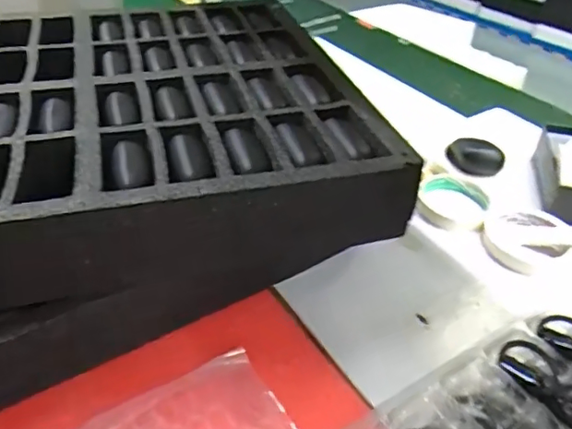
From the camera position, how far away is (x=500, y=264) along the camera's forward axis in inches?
23.54

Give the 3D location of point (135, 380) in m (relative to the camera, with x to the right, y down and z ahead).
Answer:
(-0.124, 0.136, 0.456)

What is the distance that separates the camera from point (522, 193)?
2.199 feet

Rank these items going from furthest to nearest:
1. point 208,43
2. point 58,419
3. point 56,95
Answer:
point 208,43
point 56,95
point 58,419

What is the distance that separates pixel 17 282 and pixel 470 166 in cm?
53.3

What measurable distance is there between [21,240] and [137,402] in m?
0.158

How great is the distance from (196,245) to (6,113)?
8.94 inches

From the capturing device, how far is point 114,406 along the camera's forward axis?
436mm

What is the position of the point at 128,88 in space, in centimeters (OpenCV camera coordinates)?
(-16.3, -13.1, 55.4)

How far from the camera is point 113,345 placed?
18.36 inches

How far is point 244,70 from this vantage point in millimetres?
589

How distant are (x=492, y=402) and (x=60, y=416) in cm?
31.9

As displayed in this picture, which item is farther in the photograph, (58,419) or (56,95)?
(56,95)

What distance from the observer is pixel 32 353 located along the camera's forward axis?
0.415m

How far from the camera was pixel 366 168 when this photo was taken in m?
0.442

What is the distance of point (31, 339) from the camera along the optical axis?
0.407 meters

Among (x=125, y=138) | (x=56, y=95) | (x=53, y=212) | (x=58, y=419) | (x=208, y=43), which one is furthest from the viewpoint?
(x=208, y=43)

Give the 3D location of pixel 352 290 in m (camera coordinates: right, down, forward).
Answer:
(0.066, 0.074, 0.549)

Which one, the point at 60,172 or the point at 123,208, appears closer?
the point at 123,208

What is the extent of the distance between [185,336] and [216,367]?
4.5 cm

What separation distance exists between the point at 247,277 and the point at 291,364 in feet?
0.283

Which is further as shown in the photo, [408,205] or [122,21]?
[122,21]

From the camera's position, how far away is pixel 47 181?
1.524ft
